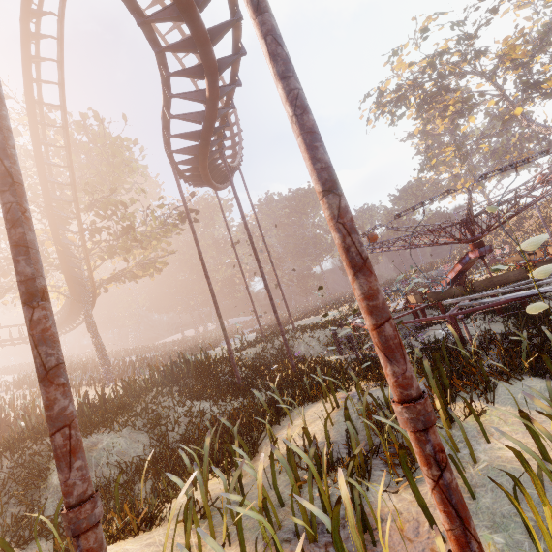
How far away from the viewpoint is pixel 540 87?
95.4 feet

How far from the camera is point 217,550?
2.37 meters

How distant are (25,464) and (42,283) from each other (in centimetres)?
859

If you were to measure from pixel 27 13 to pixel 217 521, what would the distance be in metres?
19.3

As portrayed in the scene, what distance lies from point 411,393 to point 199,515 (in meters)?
4.43

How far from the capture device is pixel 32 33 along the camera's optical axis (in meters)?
12.9

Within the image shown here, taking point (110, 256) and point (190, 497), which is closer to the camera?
point (190, 497)

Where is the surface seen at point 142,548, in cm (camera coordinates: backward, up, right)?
(-395, -334, -164)

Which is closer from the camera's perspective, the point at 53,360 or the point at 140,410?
the point at 53,360

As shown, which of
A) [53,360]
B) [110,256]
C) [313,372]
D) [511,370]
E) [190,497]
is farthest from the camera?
[110,256]

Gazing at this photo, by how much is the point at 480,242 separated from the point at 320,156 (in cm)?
1366

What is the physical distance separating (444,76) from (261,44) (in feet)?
130

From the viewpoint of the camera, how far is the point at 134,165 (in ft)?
75.1

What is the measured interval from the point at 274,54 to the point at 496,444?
516 centimetres

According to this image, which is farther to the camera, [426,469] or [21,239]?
[21,239]

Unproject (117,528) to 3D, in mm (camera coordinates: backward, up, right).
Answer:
(-4210, -3301, -2080)

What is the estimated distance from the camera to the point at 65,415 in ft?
6.51

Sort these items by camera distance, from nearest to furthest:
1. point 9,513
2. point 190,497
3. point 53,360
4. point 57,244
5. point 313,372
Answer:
point 53,360 < point 190,497 < point 9,513 < point 313,372 < point 57,244

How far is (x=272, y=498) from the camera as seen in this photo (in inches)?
182

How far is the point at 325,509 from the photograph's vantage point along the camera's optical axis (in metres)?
3.61

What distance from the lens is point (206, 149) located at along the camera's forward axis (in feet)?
34.7

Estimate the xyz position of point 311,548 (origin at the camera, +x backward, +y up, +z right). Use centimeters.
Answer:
(-343, -290, 38)

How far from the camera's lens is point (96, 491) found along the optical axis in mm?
2031
